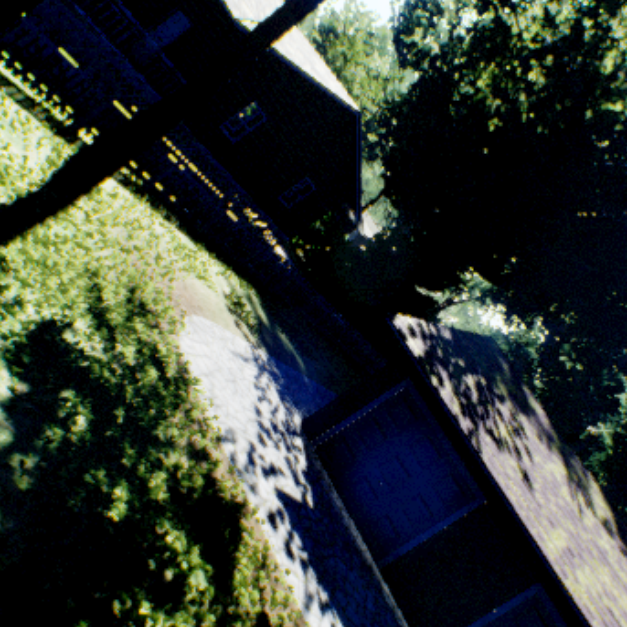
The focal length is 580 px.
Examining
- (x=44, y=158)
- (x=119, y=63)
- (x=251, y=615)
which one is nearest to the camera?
(x=251, y=615)

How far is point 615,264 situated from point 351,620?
36.2 m

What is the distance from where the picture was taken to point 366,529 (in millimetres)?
13550

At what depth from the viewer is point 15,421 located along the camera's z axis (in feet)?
20.5

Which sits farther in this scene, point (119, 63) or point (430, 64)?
point (430, 64)

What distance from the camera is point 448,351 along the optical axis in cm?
1487

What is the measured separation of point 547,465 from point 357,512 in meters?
5.13

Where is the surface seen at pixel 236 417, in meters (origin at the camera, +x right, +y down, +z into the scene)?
(-1.42, 2.06, 11.50)

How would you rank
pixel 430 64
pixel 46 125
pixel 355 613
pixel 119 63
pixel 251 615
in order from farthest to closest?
pixel 430 64 > pixel 119 63 > pixel 46 125 > pixel 355 613 > pixel 251 615

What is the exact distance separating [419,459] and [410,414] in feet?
3.73

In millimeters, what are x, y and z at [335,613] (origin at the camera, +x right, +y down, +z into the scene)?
(403, 5153, 9679)

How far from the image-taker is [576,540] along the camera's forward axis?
40.5ft

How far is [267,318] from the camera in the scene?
19.4 metres

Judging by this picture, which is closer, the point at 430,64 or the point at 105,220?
the point at 105,220

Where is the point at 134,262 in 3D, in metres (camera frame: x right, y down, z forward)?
(-3.40, -0.94, 12.07)

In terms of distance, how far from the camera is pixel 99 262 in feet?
34.3

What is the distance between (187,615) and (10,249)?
5.15 meters

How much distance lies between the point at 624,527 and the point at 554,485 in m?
3.77

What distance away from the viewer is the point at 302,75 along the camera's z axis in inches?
837

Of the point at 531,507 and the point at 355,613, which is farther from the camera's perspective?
the point at 531,507

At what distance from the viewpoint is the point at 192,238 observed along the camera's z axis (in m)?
17.2

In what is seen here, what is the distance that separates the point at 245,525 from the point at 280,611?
1337mm

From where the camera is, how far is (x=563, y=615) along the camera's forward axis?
11.4 m
